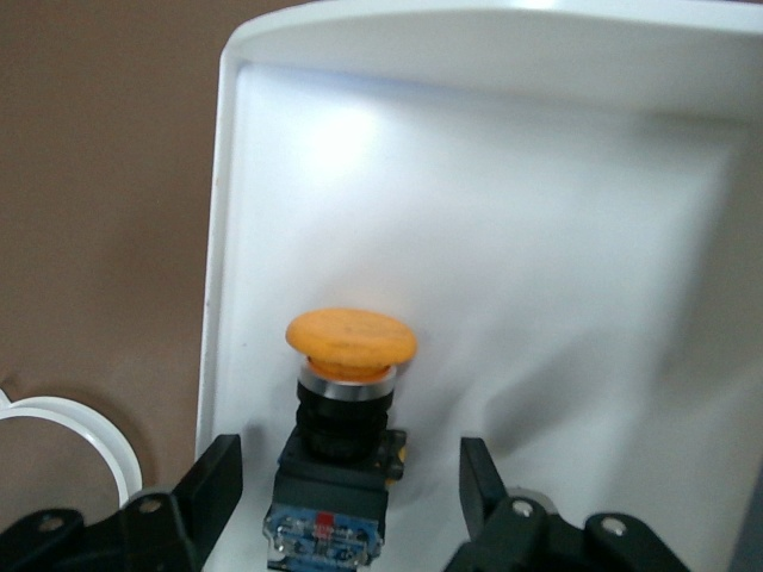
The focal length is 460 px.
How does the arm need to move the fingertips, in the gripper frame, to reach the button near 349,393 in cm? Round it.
left 0 cm; up 3 cm; back 2 cm
